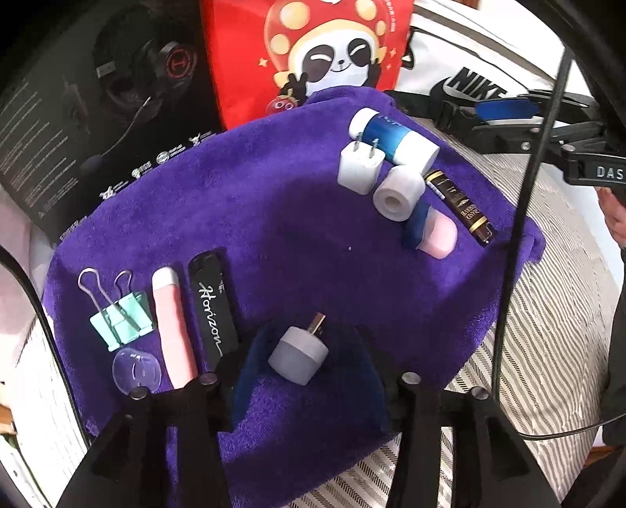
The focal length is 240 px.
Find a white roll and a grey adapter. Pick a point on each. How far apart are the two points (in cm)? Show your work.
White roll: at (397, 195), depth ≈ 14.2 cm
Grey adapter: at (299, 353), depth ≈ 10.2 cm
Gap across the image ≈ 10.5 cm
Depth gap = 14.2 - 10.2 = 4.0 cm
Straight-line distance = sqrt(gap across the image^2 + depth gap^2) = sqrt(10.5^2 + 4.0^2) = 11.2 cm
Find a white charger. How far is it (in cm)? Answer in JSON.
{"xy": [360, 168], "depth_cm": 15.0}
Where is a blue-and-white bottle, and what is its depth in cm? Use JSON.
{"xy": [393, 140], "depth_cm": 16.3}
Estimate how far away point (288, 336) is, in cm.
10.7
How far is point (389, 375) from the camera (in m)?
0.079
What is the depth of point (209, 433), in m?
0.052
